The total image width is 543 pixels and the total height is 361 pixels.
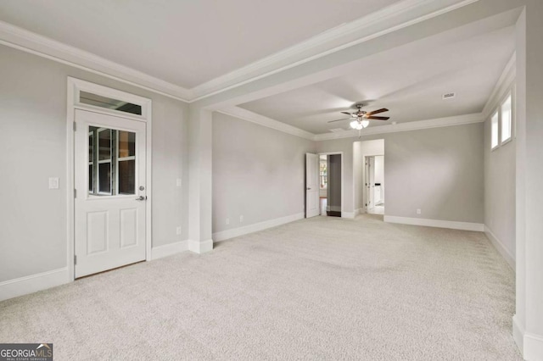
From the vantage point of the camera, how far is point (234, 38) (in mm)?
2625

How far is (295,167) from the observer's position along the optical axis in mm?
7242

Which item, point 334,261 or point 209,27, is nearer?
point 209,27

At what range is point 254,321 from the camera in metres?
2.11

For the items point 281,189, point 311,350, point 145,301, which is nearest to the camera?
point 311,350

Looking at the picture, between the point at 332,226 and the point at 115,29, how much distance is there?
5616 mm

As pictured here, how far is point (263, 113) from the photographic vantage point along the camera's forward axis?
5.53 m

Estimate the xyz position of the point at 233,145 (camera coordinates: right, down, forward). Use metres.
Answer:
(-0.80, -0.75, 5.18)

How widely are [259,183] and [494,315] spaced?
4.47m

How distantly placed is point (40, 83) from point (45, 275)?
215cm

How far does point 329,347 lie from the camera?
1.79m

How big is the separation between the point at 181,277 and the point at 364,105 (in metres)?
4.44

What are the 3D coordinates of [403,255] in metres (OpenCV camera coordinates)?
(2.11, 1.20, 3.92)

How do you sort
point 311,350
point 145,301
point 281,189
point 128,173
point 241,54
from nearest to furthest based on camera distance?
point 311,350, point 145,301, point 241,54, point 128,173, point 281,189

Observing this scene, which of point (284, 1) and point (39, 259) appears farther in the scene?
point (39, 259)

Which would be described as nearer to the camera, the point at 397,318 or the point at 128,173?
the point at 397,318

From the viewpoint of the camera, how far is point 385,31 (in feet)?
7.43

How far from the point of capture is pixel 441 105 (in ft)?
16.3

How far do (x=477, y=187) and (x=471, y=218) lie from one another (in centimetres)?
73

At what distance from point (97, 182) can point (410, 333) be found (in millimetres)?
3800

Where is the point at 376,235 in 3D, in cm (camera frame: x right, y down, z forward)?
(228, 119, 531)

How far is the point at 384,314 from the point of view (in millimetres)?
2211

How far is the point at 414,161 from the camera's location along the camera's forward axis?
6.49 meters
